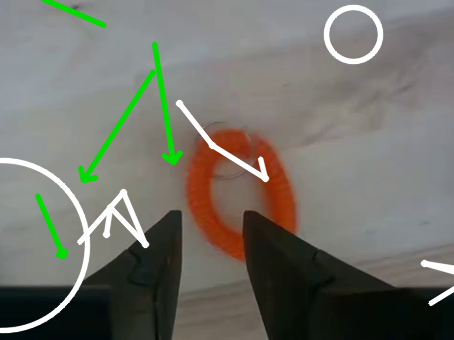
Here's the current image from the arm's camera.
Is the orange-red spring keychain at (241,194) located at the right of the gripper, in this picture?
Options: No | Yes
Yes
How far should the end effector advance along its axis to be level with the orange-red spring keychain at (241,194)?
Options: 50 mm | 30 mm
30 mm
